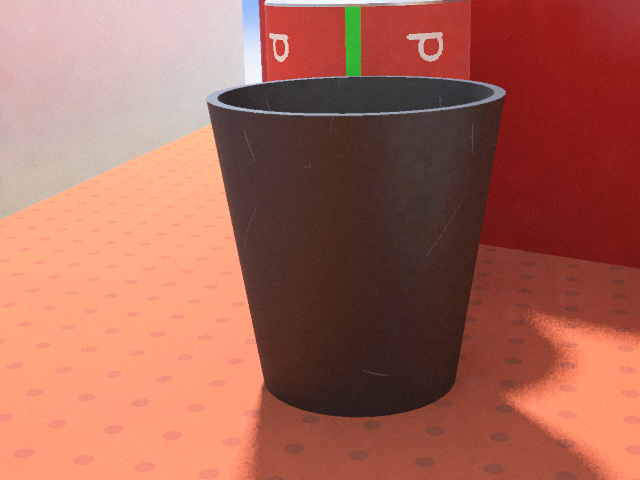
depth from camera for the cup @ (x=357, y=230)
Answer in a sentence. From the lens, the cup @ (x=357, y=230) is about 9.5 inches away.
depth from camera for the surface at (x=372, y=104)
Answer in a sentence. From the lens, the surface at (x=372, y=104) is about 12.0 inches away.
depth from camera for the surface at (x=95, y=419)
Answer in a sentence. From the lens, the surface at (x=95, y=419) is about 10.5 inches away.
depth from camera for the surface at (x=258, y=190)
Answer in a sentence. From the lens, the surface at (x=258, y=190) is about 9.7 inches away.
